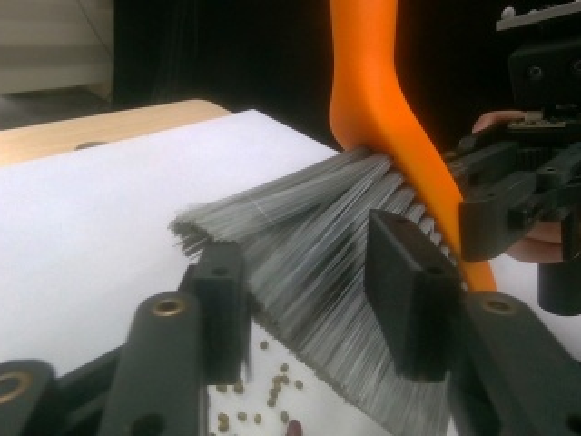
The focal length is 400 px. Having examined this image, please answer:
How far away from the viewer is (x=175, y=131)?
1.532 ft

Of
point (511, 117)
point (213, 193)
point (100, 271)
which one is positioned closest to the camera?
point (511, 117)

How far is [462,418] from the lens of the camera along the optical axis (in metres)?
0.070

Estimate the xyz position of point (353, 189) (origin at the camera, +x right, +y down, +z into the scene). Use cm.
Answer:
(1.8, -0.8, 11.6)

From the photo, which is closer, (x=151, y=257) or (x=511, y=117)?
(x=511, y=117)

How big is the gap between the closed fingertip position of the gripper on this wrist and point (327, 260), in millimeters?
11

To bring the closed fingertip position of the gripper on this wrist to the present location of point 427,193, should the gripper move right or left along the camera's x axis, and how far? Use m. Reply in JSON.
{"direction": "right", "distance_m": 0.042}

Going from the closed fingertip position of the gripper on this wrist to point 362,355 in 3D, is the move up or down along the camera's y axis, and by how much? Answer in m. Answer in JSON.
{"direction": "down", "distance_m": 0.027}

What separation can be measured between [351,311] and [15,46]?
1.573 meters

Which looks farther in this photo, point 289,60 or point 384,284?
point 289,60

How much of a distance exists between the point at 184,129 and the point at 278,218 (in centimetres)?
41.3

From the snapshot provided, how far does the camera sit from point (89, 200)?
31.8 cm

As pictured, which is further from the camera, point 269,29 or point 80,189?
point 269,29

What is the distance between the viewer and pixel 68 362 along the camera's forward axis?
204 millimetres

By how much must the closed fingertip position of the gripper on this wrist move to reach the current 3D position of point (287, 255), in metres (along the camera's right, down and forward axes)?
(-0.005, 0.002, -0.016)

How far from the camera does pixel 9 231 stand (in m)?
0.267

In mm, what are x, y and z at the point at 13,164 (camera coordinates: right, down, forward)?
(-240, -47, 329)

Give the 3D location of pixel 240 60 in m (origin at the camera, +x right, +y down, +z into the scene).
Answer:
(-0.152, -0.477, 1.189)

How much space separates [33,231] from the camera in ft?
0.897

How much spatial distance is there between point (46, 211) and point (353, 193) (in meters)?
0.272

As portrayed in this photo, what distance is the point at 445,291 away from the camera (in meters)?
0.075

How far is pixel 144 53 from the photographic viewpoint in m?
1.351

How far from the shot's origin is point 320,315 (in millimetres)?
98

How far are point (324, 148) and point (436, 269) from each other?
0.487m

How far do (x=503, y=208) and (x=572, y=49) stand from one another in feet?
0.315

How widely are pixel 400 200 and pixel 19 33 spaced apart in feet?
5.099

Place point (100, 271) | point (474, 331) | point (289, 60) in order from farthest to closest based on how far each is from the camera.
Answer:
point (289, 60), point (100, 271), point (474, 331)
